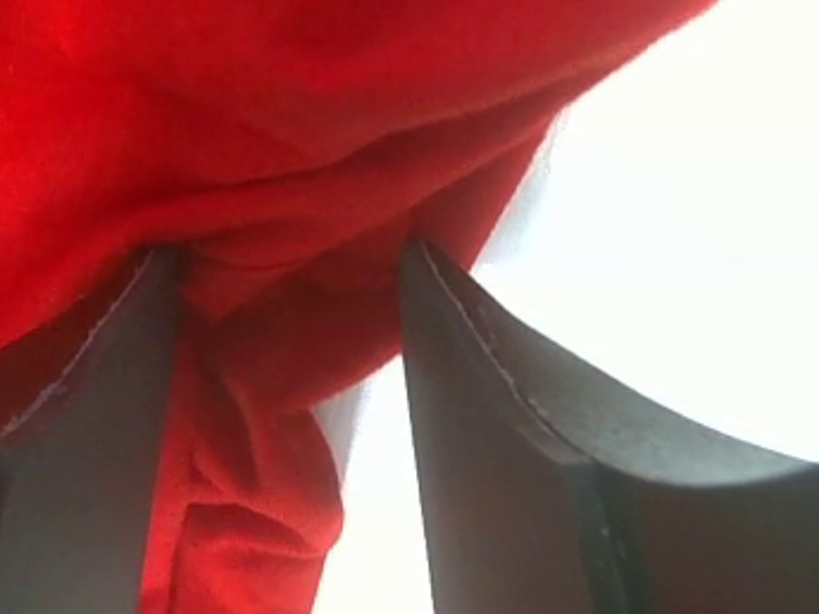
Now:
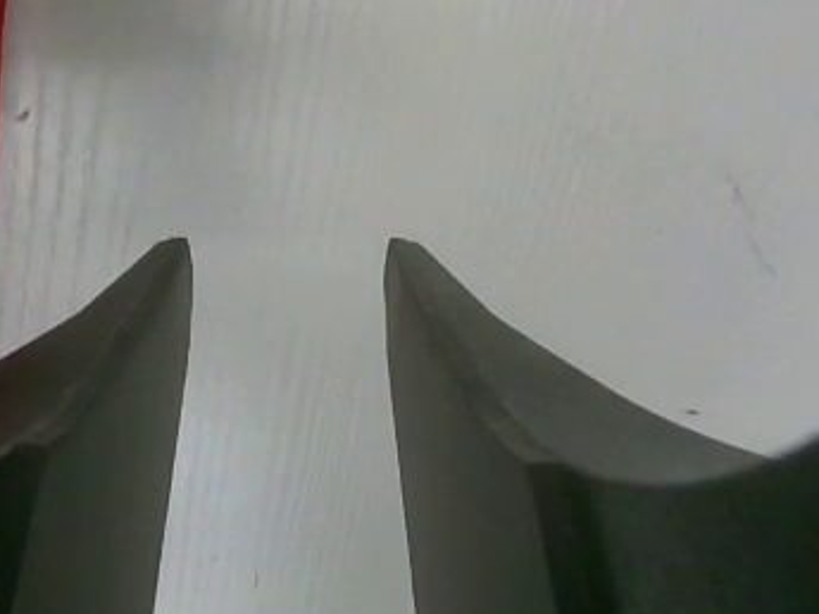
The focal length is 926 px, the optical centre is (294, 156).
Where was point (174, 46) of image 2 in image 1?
out of view
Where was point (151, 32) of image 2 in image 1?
out of view
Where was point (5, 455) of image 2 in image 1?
on the gripper
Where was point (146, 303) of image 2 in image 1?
on the gripper
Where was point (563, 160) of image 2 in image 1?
out of view
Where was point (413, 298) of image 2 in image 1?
on the gripper
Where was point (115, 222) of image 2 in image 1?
out of view
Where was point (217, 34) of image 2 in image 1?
out of view
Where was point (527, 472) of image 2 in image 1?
on the gripper
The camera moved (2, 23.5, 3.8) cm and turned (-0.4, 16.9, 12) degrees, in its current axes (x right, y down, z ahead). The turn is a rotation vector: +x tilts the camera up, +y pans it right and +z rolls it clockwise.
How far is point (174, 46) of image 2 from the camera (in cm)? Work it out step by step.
Same point in image 1: out of view, so can't triangulate
Depth by eye ≈ 20.1 cm
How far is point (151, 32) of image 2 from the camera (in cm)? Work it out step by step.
Same point in image 1: out of view, so can't triangulate
Depth by eye ≈ 19.8 cm
